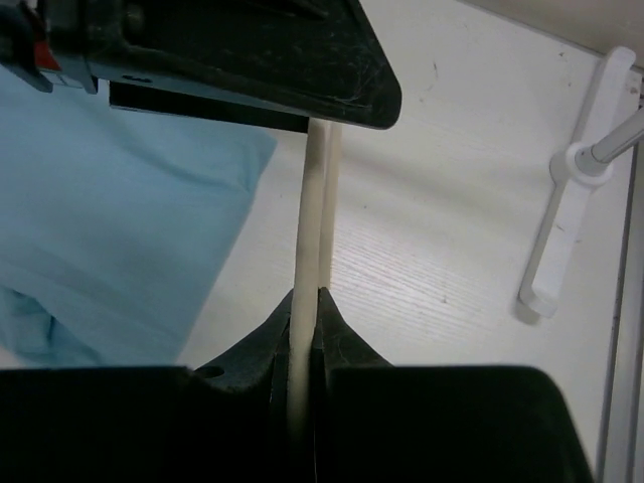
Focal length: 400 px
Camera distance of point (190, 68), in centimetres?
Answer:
Looks like 8.0 cm.
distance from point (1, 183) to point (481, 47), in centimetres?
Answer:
About 55.3 cm.
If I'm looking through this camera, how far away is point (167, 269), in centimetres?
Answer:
36.8 cm.
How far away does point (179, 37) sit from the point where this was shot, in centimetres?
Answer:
About 7.9 cm from the camera.
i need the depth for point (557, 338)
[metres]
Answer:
It's 0.398 m away.
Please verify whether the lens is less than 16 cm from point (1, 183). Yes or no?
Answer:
No.
